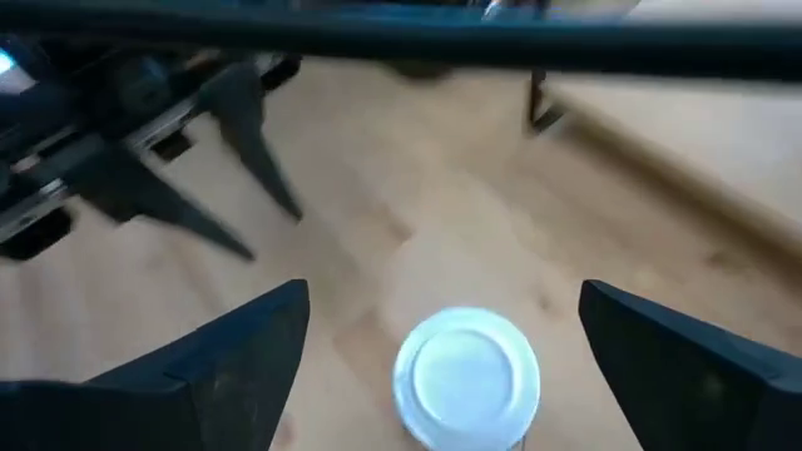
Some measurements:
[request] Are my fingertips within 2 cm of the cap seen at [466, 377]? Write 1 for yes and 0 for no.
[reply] 0
